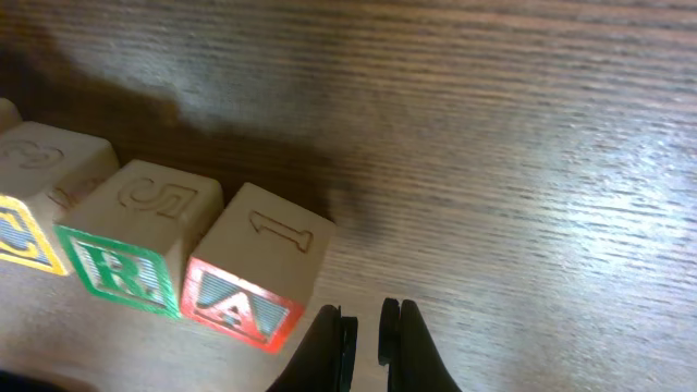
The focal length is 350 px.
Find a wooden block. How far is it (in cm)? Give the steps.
Location: (57, 161)
Endpoints: (31, 265), (64, 131)
Apparent span = sqrt((64 - 31)^2 + (265 - 131)^2) = 138 px
True span: about 4.0 cm
Depth = focal length * true span / apparent span = 350 * 4.0 / 138 = 10.1 cm
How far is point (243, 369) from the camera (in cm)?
18.6
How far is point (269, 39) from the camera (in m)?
0.08
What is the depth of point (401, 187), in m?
0.09
